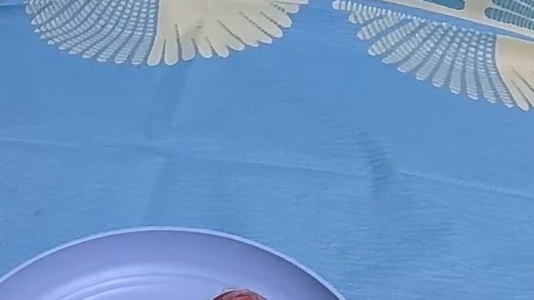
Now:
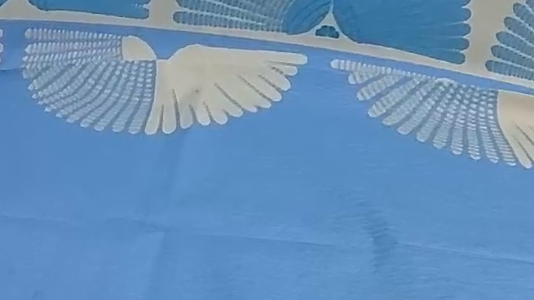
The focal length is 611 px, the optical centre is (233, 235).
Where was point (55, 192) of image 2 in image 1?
[58, 119]
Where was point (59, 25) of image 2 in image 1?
out of view
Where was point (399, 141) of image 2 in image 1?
[399, 79]
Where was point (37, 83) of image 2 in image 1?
[40, 18]
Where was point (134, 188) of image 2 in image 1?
[137, 115]
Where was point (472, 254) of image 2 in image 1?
[469, 186]
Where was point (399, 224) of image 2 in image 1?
[397, 155]
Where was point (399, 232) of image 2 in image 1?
[398, 162]
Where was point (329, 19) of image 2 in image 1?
out of view
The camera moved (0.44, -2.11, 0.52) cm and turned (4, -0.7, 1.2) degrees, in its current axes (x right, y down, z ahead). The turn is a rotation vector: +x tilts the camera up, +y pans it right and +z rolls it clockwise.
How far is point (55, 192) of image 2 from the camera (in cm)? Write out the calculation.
In image 1: (58, 119)
Lens distortion: too large to triangulate
Depth: about 42.5 cm
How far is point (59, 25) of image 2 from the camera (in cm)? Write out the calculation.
In image 1: out of view, so can't triangulate
Depth: about 57.4 cm
